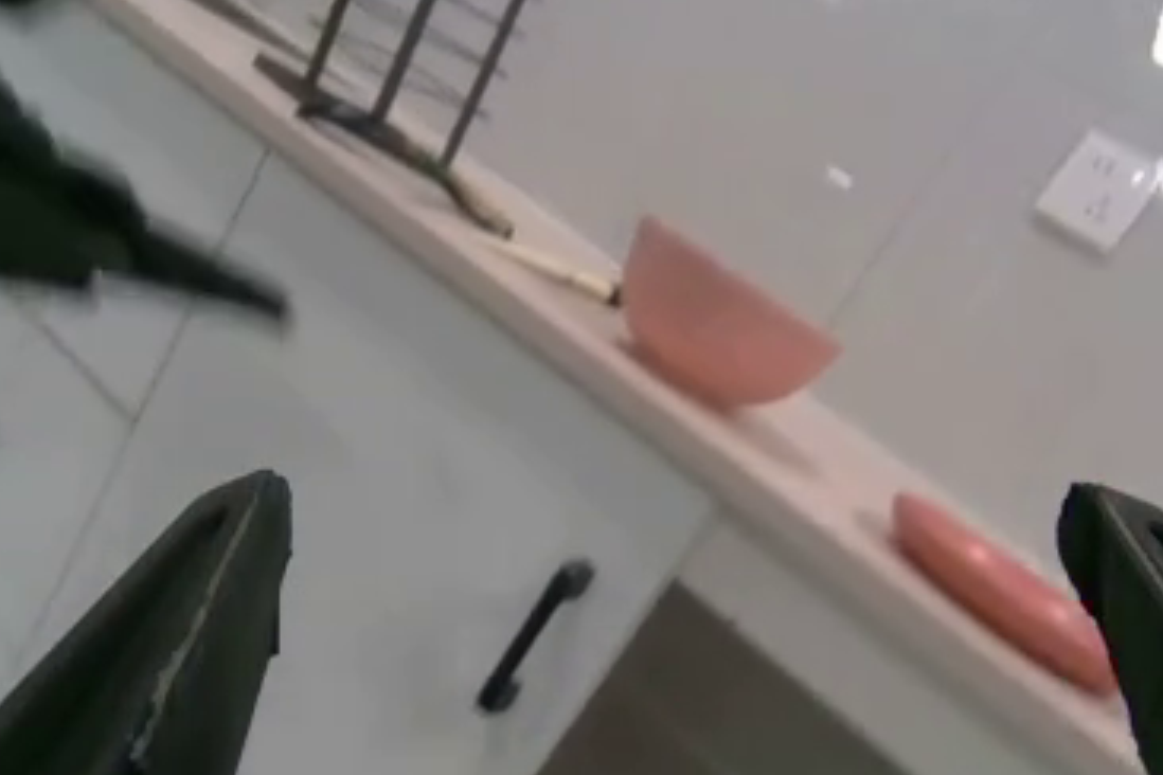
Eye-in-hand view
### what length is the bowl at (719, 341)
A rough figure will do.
5 in

